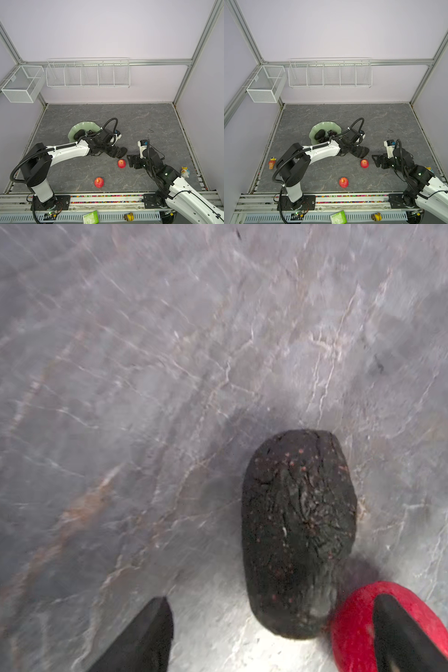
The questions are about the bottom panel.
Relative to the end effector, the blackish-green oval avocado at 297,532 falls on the right.
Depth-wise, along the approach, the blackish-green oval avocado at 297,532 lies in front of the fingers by 3 centimetres.
